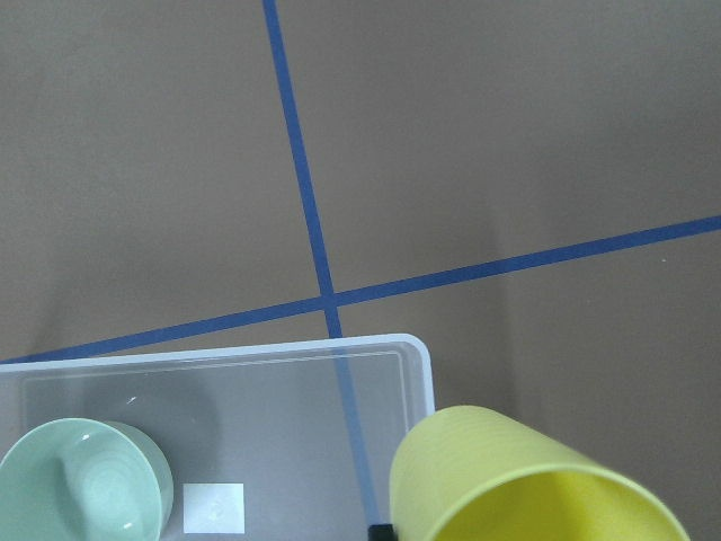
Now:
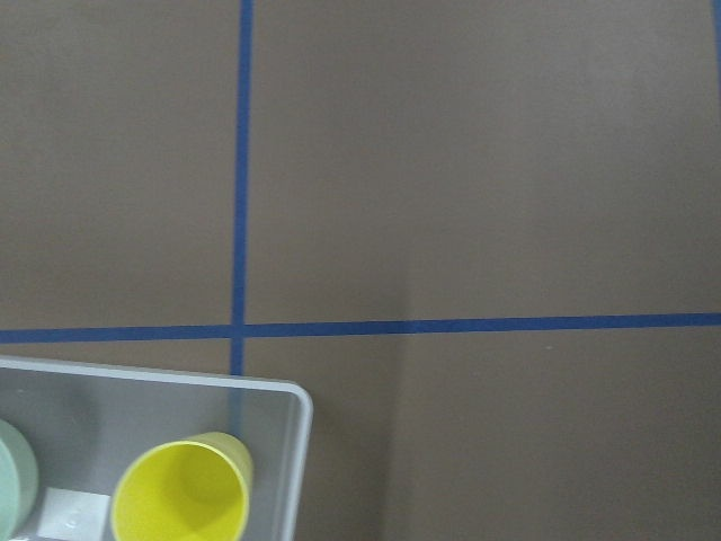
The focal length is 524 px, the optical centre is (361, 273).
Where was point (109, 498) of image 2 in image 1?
[243, 486]
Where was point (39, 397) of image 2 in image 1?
[155, 397]
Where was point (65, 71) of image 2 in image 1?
[108, 81]
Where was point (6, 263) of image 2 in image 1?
[97, 277]
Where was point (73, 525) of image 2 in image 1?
[216, 517]
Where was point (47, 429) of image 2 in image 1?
[169, 427]
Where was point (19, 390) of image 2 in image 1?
[136, 394]
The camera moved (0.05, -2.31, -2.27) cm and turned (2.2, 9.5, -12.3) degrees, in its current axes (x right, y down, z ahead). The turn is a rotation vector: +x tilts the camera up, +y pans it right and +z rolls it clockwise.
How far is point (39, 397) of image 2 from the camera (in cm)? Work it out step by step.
Match in image 1: (155, 397)
Lens distortion: small
With the camera's turn undone = (155, 397) rotated by (-2.2, -9.5, 12.3) degrees = (18, 369)
Disparity in y = 369 - 397 = -28 px
Pixels from centre = 369 - 273 = 96 px
Depth = (focal length · move down - pixels from centre · move ahead) / disparity = (524 · (-2.31) - 96 · (-2.27)) / (-28) = (-1210.44 - (-217.92)) / (-28) = -992.52 / (-28) = 35.4 cm
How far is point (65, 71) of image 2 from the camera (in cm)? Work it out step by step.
Match in image 1: (108, 81)
Lens distortion: small
With the camera's turn undone = (108, 81) rotated by (-2.2, -9.5, 12.3) degrees = (47, 24)
Disparity in y = 24 - 71 = -47 px
Pixels from centre = 24 - 273 = -249 px
Depth = (focal length · move down - pixels from centre · move ahead) / disparity = (524 · (-2.31) - (-249) · (-2.27)) / (-47) = (-1210.44 - 565.23) / (-47) = -1775.67 / (-47) = 37.8 cm
